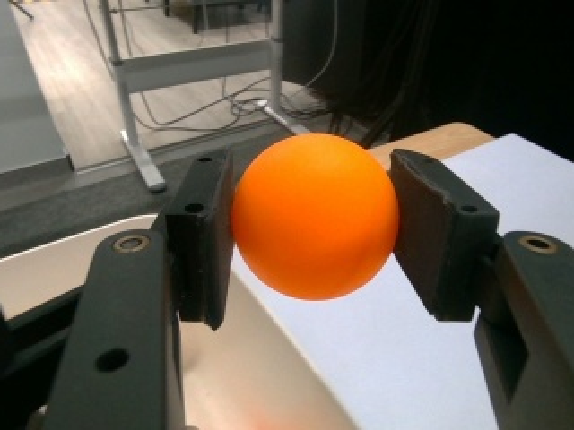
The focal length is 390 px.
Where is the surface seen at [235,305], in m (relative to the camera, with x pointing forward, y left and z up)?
(0.214, 0.028, -0.050)

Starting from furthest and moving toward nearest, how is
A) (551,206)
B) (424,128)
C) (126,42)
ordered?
1. (126,42)
2. (424,128)
3. (551,206)

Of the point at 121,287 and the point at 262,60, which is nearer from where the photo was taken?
the point at 121,287

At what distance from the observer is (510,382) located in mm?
69

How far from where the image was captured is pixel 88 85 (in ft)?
7.968

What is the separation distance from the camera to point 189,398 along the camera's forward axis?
0.291 m

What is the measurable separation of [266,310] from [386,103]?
1.861 m

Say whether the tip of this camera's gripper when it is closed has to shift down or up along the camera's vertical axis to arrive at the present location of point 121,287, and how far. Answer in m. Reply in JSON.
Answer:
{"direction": "down", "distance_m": 0.016}

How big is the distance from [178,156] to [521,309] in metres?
1.880

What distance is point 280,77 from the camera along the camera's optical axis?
2056 mm

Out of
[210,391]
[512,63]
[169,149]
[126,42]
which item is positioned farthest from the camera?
[126,42]

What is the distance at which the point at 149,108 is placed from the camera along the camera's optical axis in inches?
86.98

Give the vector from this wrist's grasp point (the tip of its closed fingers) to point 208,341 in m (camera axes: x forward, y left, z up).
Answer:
(0.180, 0.063, -0.098)

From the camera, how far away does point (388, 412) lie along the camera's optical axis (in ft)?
0.957

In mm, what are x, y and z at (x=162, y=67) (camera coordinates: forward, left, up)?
(1690, 544, 645)

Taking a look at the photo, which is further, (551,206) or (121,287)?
(551,206)

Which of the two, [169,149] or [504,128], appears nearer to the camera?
[504,128]

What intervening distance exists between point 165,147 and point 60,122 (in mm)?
633

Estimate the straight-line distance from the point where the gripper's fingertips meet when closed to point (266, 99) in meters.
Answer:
2.394

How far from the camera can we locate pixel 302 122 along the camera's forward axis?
2163 millimetres

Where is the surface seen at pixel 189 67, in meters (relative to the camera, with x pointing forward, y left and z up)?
(1.769, 0.446, 0.675)

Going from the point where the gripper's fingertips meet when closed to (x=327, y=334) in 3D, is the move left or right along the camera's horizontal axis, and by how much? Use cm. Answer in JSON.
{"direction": "right", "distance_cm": 3.1}

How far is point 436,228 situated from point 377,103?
77.73 inches

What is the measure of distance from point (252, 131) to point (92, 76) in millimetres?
1272

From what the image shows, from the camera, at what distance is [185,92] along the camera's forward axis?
2414mm

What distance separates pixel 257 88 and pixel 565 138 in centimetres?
178.8

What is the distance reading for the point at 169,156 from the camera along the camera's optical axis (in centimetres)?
183.4
